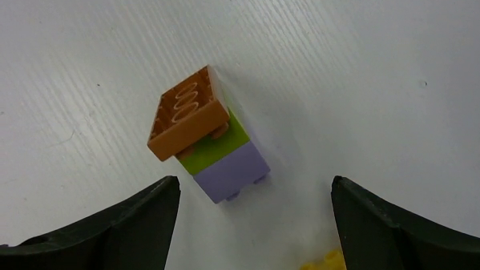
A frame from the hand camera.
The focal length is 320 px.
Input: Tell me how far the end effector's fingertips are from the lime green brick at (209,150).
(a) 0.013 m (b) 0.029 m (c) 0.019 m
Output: (b) 0.029 m
